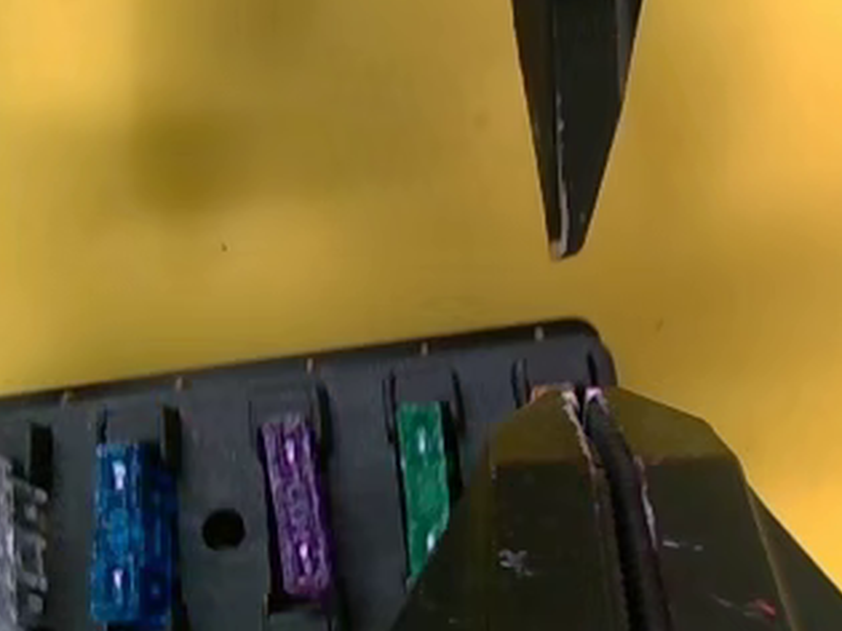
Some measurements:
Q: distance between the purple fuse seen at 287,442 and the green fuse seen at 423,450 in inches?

0.6

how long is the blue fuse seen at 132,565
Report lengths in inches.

0.8

